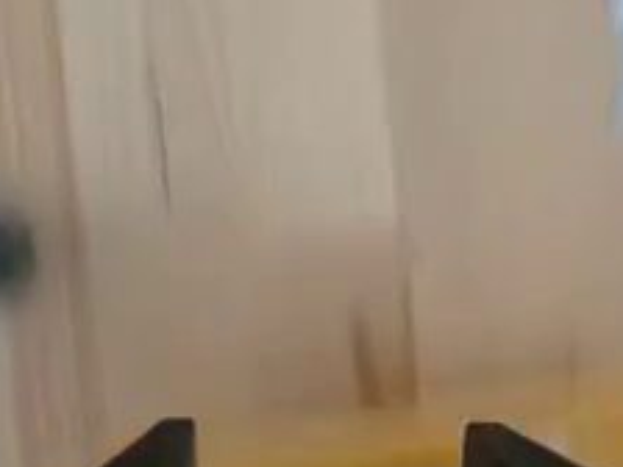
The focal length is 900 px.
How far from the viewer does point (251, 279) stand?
265mm

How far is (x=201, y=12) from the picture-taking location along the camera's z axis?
0.269 m

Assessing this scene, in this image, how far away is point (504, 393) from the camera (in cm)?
26.9

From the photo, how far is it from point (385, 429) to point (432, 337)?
0.030 meters

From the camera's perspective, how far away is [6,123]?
0.263 metres

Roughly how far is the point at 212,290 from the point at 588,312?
0.111 m

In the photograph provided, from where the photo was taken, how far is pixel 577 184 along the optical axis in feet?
0.897

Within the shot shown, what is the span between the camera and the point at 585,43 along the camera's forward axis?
276mm

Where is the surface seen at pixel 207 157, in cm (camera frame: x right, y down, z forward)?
(-3.1, -2.2, 26.6)

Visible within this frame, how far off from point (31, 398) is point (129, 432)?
3.0cm

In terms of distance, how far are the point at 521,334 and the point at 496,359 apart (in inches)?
0.41

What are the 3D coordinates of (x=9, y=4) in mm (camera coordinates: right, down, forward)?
(-89, -67, 265)

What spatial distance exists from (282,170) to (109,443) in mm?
95

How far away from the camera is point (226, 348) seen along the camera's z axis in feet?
0.865

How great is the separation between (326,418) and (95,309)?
7.5 cm

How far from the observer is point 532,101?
10.78 inches

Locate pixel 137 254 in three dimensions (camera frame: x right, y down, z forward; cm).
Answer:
(-5.1, 0.6, 26.4)

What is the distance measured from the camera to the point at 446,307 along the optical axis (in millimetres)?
269
